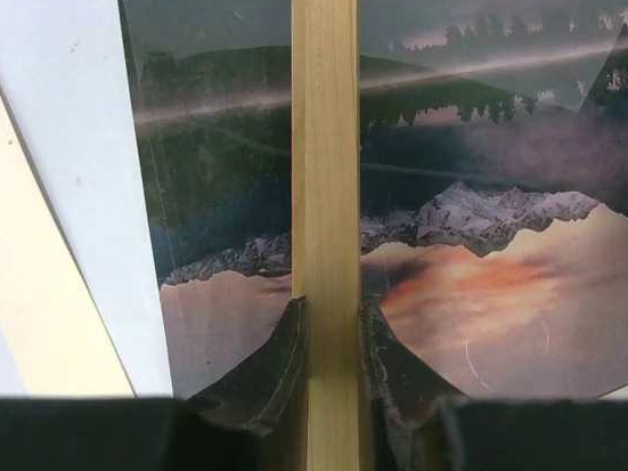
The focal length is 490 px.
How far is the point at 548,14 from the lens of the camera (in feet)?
0.588

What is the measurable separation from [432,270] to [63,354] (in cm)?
14.3

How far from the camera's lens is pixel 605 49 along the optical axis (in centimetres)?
17.8

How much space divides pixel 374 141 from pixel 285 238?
4.9 centimetres

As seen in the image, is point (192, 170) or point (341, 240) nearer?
point (341, 240)

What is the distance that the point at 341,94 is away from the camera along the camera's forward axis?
0.146 meters

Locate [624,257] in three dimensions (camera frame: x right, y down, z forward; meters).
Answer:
(0.115, 0.008, 0.175)

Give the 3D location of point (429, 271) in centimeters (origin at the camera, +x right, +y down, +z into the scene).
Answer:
(4.3, 1.4, 18.0)

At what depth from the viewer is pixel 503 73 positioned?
7.08 inches

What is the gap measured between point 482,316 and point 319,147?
0.289ft

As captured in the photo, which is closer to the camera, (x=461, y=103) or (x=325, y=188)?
(x=325, y=188)

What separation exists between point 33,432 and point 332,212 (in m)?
0.115

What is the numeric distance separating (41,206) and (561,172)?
194 millimetres

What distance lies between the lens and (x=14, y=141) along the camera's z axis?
19.0 centimetres

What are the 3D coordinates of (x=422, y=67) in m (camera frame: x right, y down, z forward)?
(0.040, -0.062, 0.182)

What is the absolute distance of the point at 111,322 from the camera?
0.189 m

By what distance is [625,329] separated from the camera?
0.174 m

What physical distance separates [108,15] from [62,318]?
11.6cm

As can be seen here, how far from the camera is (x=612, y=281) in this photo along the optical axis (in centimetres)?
17.5

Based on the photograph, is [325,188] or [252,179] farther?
[252,179]

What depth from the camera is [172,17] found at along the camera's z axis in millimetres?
190
